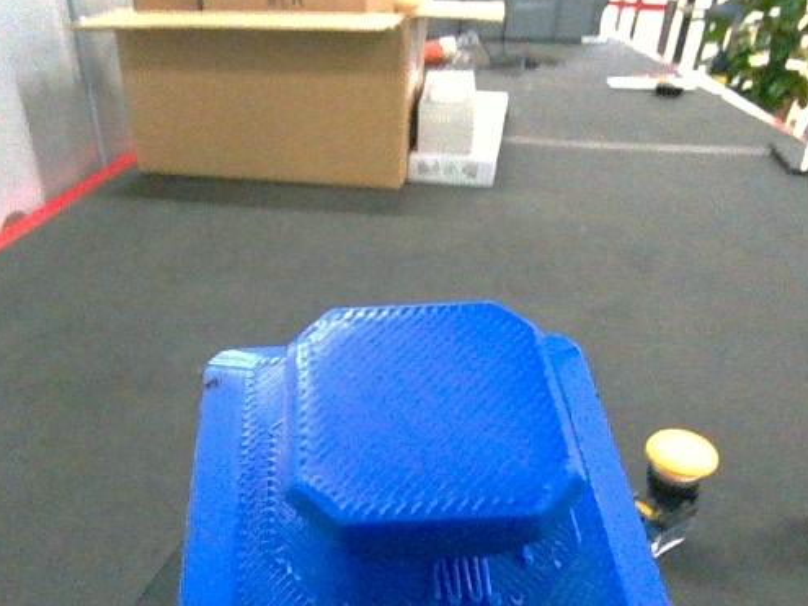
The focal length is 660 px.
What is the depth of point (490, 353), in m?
0.071
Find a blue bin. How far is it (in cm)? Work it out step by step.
Location: (420, 570)
Opposite edges: (188, 533), (642, 533)
Size in the image = 642 − 188 = 454 px
Real size ≈ 4.6 cm
Distance from the camera = focal length × real size ÷ size in the image = 660 × 4.6 ÷ 454 = 6.7 cm
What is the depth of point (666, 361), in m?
0.637
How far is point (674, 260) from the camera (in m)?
0.841
